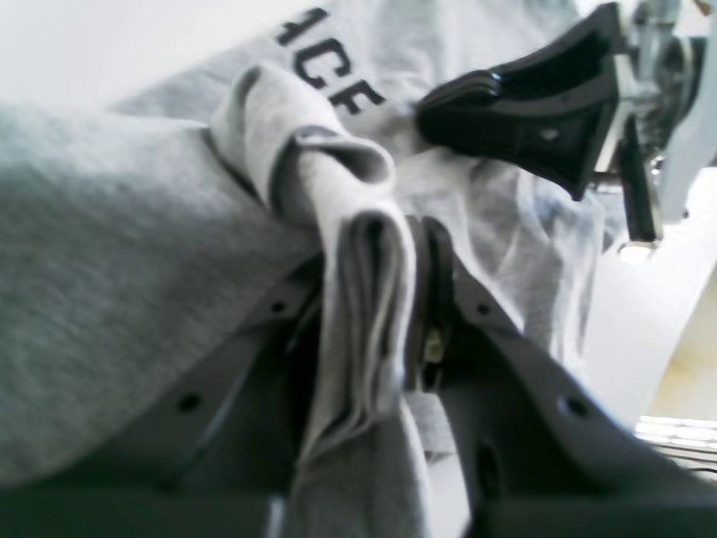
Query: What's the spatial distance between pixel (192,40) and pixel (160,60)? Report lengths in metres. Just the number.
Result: 0.013
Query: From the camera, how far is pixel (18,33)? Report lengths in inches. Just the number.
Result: 5.0
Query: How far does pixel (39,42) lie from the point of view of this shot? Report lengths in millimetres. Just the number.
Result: 127
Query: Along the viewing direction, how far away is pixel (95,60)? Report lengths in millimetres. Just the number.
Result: 131
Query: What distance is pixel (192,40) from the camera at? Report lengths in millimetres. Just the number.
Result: 142
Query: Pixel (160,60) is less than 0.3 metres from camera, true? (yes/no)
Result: Yes
